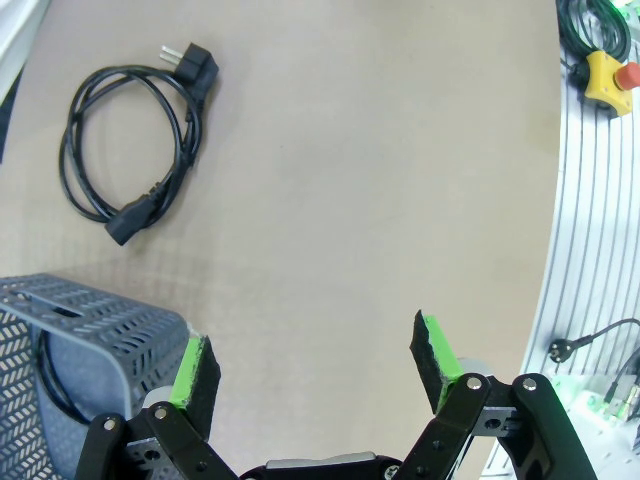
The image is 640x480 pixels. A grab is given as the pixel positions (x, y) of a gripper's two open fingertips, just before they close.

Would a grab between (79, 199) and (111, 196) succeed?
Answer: No

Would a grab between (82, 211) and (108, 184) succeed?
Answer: Yes

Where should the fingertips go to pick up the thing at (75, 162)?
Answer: [[152, 115], [183, 48]]

